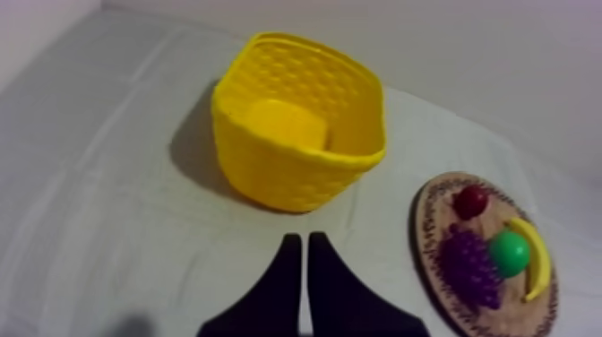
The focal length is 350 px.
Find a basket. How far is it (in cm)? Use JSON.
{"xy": [287, 175], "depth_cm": 35.0}
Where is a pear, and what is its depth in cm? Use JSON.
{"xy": [509, 253], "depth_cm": 42.0}
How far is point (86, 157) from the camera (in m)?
0.368
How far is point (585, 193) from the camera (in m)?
0.783
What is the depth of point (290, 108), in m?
0.540
